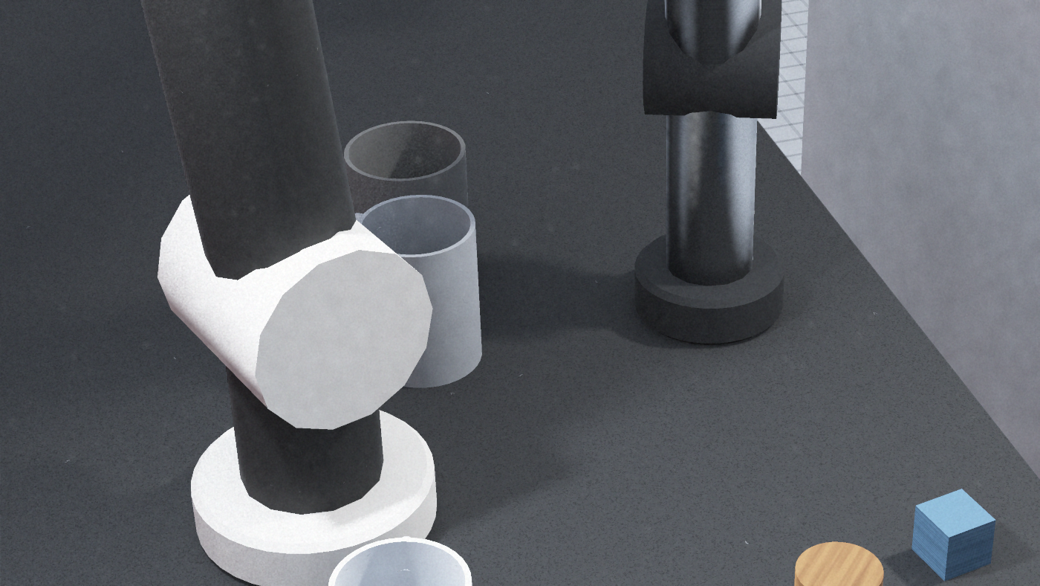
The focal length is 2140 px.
- Is the spot at pixel <374, 436> or is the spot at pixel <267, 89> the farther one from the camera? Use a full sentence.
- Of the two, the spot at pixel <374, 436> and the spot at pixel <267, 89>, the farther is the spot at pixel <374, 436>.
- What distance separates the block at pixel <953, 535> from the camera, in meters? Use a full sentence.
- From the lens, the block at pixel <953, 535> is about 1.18 m away.
- Please report the distance between the lens and the spot at pixel <366, 427>. (in meters) Use a full sentence.
- The range from the camera to the spot at pixel <366, 427> is 1.20 m.
- Distance from camera to the spot at pixel <371, 479>: does it exceed 0.6 m?
- Yes.
- Give me the range from the camera to the spot at pixel <252, 453>. (in meters) Use a full sentence.
- The distance from the camera to the spot at pixel <252, 453> is 1.20 m.
- What's the range from the camera to the spot at pixel <665, 329>, in meters? Use a full sentence.
- Looking through the camera, the spot at pixel <665, 329> is about 1.39 m away.
- Would the spot at pixel <654, 59> be more than 3 m from the camera in this shot?
- No.
